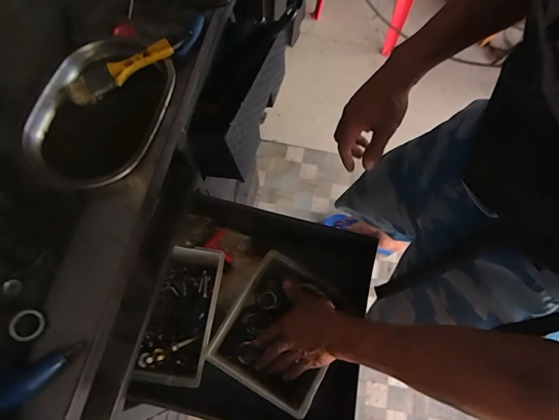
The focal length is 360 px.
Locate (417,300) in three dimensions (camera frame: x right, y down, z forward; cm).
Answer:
(22.6, 14.7, 59.1)

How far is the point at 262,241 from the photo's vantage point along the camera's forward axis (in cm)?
63.0

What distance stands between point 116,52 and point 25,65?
0.132 m

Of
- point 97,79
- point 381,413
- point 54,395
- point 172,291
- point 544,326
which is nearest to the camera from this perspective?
point 54,395

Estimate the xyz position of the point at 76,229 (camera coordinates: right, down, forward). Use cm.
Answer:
(-22.6, 2.2, 40.4)

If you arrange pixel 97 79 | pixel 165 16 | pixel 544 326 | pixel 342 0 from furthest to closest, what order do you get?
1. pixel 342 0
2. pixel 165 16
3. pixel 97 79
4. pixel 544 326

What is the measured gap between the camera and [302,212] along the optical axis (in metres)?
1.339

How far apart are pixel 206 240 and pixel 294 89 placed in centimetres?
103.9

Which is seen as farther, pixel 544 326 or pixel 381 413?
pixel 381 413

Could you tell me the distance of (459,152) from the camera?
520 mm

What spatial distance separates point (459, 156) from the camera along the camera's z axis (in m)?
0.517

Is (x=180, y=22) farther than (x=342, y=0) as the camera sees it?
No

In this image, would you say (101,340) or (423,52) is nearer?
(101,340)

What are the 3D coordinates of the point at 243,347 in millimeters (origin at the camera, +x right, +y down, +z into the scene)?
(-61, 232, 613)

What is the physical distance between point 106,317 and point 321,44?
5.209 feet

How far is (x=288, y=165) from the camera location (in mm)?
1410

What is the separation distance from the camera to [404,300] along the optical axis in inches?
24.55

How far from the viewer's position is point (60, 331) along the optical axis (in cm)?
36.3

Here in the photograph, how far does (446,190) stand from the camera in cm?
52.9

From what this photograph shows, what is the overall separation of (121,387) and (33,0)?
53.2 cm

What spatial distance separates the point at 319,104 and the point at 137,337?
1262 millimetres

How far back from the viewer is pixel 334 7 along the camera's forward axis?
172.7 cm

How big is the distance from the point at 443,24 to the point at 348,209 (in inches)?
20.76
